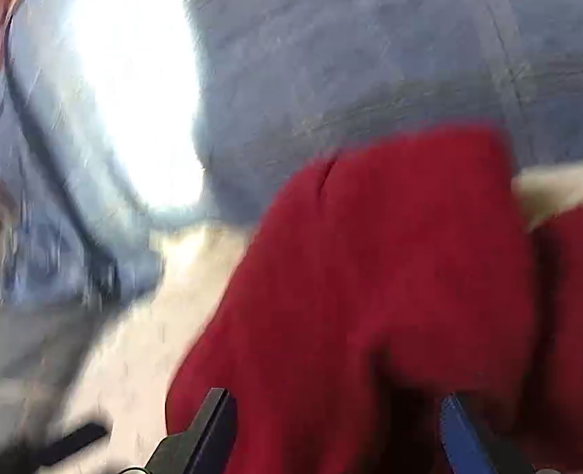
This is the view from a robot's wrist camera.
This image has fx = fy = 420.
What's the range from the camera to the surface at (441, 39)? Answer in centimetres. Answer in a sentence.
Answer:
The surface at (441, 39) sits about 23.5 cm away.
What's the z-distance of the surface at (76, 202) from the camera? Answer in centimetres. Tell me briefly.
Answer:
Looks like 52.0 cm.
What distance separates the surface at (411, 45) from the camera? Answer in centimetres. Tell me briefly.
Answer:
24.7 cm, roughly.
